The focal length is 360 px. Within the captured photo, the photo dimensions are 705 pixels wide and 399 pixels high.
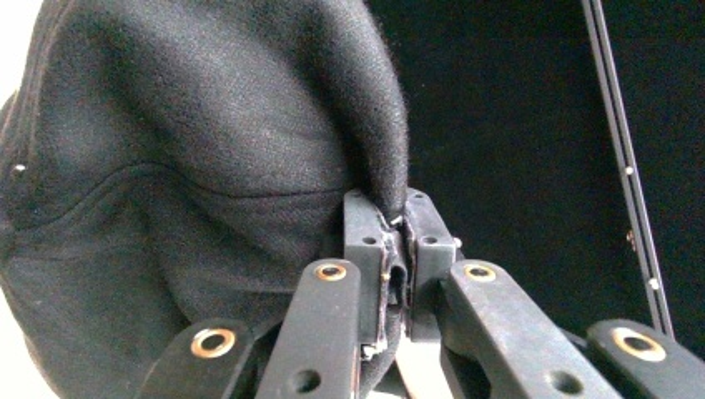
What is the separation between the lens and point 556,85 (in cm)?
116.0

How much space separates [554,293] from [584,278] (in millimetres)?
115

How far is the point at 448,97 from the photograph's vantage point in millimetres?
1374

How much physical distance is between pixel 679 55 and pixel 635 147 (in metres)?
0.25

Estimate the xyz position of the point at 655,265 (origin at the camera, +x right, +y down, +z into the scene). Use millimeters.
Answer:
(901, 194, 1064)

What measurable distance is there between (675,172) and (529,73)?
0.51 meters

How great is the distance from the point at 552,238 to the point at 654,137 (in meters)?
0.42

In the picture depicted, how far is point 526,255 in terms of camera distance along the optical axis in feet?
4.29

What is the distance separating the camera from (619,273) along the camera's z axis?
114.2 cm

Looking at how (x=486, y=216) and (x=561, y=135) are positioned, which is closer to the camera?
(x=561, y=135)

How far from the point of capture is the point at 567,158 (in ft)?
3.85

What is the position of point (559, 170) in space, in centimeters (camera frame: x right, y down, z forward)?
(68.7, -9.8, 119.3)

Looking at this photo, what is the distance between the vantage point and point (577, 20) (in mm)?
1089

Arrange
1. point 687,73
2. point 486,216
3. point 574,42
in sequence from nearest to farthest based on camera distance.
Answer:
1. point 687,73
2. point 574,42
3. point 486,216

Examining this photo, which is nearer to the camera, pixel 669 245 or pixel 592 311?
pixel 669 245

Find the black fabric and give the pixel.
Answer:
(207,167)

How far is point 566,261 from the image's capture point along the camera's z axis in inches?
48.51

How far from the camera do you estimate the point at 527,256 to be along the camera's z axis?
51.39 inches
